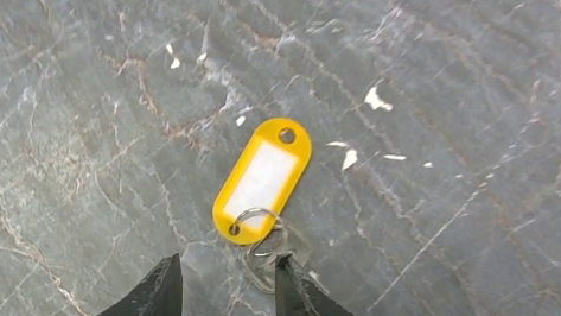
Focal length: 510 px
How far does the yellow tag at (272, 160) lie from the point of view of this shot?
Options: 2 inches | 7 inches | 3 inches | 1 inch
7 inches
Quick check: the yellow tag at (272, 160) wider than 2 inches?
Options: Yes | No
No
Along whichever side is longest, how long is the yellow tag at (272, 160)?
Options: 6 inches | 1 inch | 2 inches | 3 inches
2 inches
